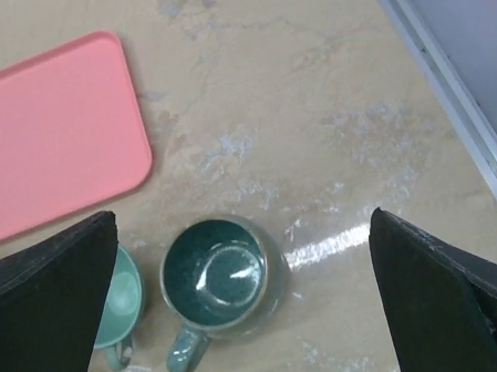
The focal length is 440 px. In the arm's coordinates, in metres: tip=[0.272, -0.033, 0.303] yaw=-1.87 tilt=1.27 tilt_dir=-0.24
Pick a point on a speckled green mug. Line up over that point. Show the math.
Speckled green mug: pixel (223, 269)
Spot straight below the gripper: (303, 300)
Error right in the picture ≈ -0.071 m
Error up in the picture ≈ 0.026 m
Picture right, in the arm's axes = (cos(yaw), sin(yaw)) = (cos(-1.87), sin(-1.87)) = (-0.295, -0.956)
Picture up, in the arm's axes = (-sin(yaw), cos(yaw)) = (0.956, -0.295)
Move = error right × picture right + error up × picture up = -0.071 × (-0.295, -0.956) + 0.026 × (0.956, -0.295) = (0.046, 0.060) m
New position = tip + move = (0.272, -0.033) + (0.046, 0.060) = (0.318, 0.027) m
Length of the move = √(0.046² + 0.060²) = 0.076 m
Lined up already (within 0.02 m)? 0.076 ≥ 0.02, so no
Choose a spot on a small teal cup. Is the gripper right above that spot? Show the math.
Small teal cup: pixel (122, 306)
Spot straight below the gripper: (303, 300)
Error right in the picture ≈ -0.181 m
Error up in the picture ≈ -0.004 m
Picture right, in the arm's axes = (cos(yaw), sin(yaw)) = (cos(-1.87), sin(-1.87)) = (-0.295, -0.956)
Picture up, in the arm's axes = (-sin(yaw), cos(yaw)) = (0.956, -0.295)
Move = error right × picture right + error up × picture up = -0.181 × (-0.295, -0.956) + (-0.004) × (0.956, -0.295) = (0.050, 0.174) m
New position = tip + move = (0.272, -0.033) + (0.050, 0.174) = (0.322, 0.141) m
Length of the move = √(0.050² + 0.174²) = 0.181 m
Lined up (within 0.02 m)? 0.181 ≥ 0.02, so no
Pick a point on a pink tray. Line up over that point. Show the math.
Pink tray: pixel (41, 140)
Spot straight below the gripper: (303, 300)
Error right in the picture ≈ -0.300 m
Error up in the picture ≈ 0.187 m
Picture right, in the arm's axes = (cos(yaw), sin(yaw)) = (cos(-1.87), sin(-1.87)) = (-0.295, -0.956)
Picture up, in the arm's axes = (-sin(yaw), cos(yaw)) = (0.956, -0.295)
Move = error right × picture right + error up × picture up = -0.300 × (-0.295, -0.956) + 0.187 × (0.956, -0.295) = (0.267, 0.232) m
New position = tip + move = (0.272, -0.033) + (0.267, 0.232) = (0.539, 0.199) m
Length of the move = √(0.267² + 0.232²) = 0.354 m
Lined up already (within 0.02 m)? 0.354 ≥ 0.02, so no
